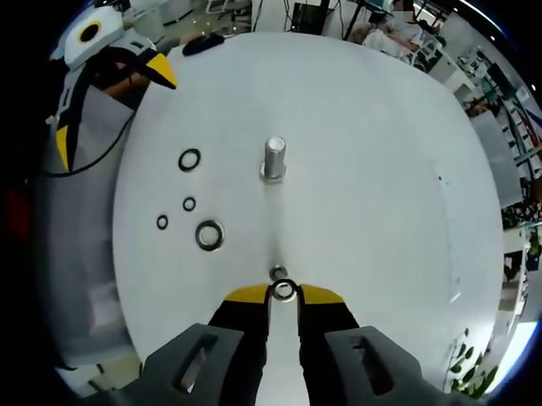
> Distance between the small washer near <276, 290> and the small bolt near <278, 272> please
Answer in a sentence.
The Euclidean distance from the small washer near <276, 290> to the small bolt near <278, 272> measures 69 millimeters.
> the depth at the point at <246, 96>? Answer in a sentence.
The point at <246, 96> is at a depth of 246 millimeters.
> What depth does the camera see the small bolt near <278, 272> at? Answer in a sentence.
Along the camera's viewing axis, the small bolt near <278, 272> is 191 millimeters out.
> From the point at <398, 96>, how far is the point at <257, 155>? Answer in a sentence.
The straight-line distance between the point at <398, 96> and the point at <257, 155> is 371 millimeters.
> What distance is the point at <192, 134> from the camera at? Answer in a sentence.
The depth at the point at <192, 134> is 223 millimeters.
